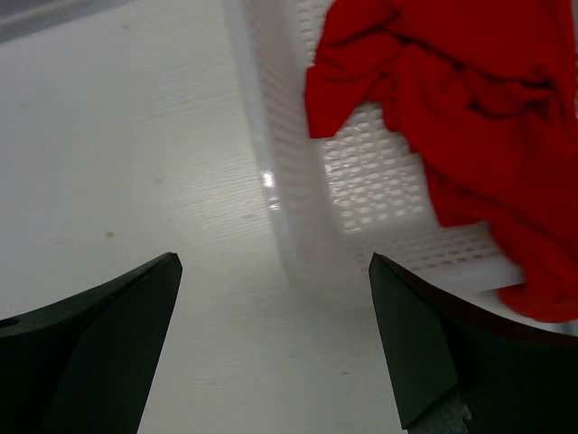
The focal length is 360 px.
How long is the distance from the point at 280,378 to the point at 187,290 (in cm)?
12.4

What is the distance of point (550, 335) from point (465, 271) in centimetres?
16.5

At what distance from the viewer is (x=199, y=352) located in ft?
1.14

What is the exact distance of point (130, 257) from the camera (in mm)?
351

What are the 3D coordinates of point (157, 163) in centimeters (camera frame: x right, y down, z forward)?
(-12.9, -5.8, 34.5)

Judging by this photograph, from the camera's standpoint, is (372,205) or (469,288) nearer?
(469,288)

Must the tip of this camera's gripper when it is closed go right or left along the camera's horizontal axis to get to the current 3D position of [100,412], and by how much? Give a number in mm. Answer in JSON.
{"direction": "left", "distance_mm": 41}

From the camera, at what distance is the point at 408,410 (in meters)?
0.10

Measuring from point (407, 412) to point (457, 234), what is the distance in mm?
211

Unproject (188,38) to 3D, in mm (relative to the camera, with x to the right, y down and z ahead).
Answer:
(-98, -178, 339)

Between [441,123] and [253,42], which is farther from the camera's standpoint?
[441,123]

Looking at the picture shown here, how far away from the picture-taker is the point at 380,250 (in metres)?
0.29

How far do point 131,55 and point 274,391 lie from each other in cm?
35.6

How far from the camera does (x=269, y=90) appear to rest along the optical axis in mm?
248

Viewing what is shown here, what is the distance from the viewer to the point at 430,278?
0.23 metres

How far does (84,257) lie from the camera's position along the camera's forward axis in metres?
0.36

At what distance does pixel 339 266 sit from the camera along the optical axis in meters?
0.28

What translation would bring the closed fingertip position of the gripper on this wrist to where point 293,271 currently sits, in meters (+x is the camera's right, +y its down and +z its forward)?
(0.009, 0.016, 0.084)

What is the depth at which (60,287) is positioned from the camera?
0.36 meters

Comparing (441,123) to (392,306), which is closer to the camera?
(392,306)

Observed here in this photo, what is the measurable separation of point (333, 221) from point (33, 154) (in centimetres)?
31.2

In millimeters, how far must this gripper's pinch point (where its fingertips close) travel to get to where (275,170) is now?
98

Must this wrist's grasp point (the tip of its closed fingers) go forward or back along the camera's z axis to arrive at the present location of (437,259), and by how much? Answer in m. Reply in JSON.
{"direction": "forward", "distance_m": 0.101}

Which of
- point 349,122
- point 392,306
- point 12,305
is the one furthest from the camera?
point 12,305

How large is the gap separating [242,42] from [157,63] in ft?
0.50

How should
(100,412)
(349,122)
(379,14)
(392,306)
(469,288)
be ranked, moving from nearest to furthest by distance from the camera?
1. (100,412)
2. (392,306)
3. (469,288)
4. (379,14)
5. (349,122)

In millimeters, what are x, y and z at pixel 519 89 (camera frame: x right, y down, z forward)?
(174, -100, 264)
